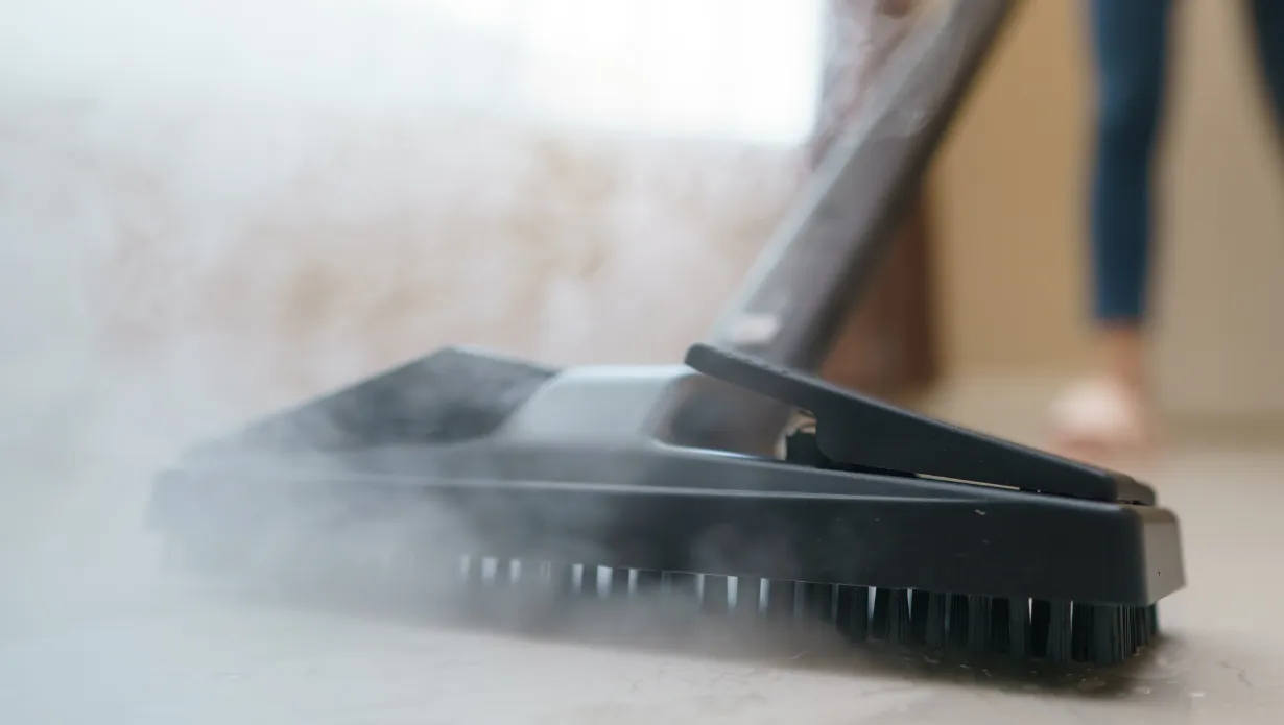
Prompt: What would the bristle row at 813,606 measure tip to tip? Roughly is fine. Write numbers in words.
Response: two hundred seventy millimetres

